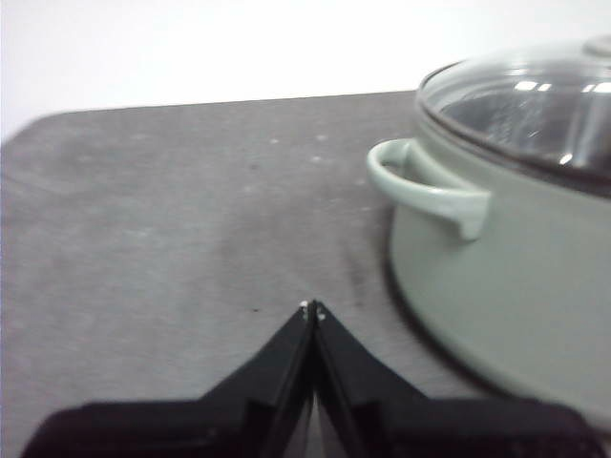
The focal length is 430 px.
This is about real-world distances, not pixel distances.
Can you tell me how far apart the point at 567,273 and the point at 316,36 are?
636mm

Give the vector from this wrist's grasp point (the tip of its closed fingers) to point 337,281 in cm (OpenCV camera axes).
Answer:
(1.9, 1.3, 20.1)

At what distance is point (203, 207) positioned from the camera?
16.92 inches

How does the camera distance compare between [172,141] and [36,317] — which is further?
[172,141]

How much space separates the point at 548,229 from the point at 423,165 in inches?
2.77

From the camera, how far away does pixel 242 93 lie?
0.74m

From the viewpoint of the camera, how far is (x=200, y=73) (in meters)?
0.71

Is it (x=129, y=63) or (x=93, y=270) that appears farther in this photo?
(x=129, y=63)

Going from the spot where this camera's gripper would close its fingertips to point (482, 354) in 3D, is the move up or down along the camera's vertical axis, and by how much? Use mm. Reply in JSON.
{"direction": "down", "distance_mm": 39}

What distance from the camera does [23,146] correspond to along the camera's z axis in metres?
0.58

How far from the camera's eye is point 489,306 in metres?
0.21

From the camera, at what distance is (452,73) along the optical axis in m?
0.30

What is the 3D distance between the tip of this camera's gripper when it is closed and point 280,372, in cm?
4.5

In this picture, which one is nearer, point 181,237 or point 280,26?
point 181,237

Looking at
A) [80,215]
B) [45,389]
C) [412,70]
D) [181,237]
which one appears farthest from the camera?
[412,70]

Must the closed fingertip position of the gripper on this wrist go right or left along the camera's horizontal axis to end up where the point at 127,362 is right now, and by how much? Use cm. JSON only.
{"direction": "left", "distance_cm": 11.5}

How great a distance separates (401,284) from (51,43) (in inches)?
25.93

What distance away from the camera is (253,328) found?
29.3 centimetres

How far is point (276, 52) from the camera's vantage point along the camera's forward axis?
714mm

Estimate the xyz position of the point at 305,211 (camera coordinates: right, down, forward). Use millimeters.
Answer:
(-7, -18, 421)

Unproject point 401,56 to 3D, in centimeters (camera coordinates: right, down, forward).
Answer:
(15.4, -30.0, 75.3)

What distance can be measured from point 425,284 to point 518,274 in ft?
0.21

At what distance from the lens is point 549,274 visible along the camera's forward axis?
0.609 ft

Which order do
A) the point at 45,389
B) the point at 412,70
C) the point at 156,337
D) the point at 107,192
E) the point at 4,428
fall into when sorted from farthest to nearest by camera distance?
the point at 412,70 > the point at 107,192 > the point at 156,337 > the point at 45,389 > the point at 4,428

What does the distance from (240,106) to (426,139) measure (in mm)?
526

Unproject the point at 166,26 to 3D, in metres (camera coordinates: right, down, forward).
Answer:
(-0.223, -0.311, 0.666)

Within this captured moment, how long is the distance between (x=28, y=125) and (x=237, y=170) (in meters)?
0.38
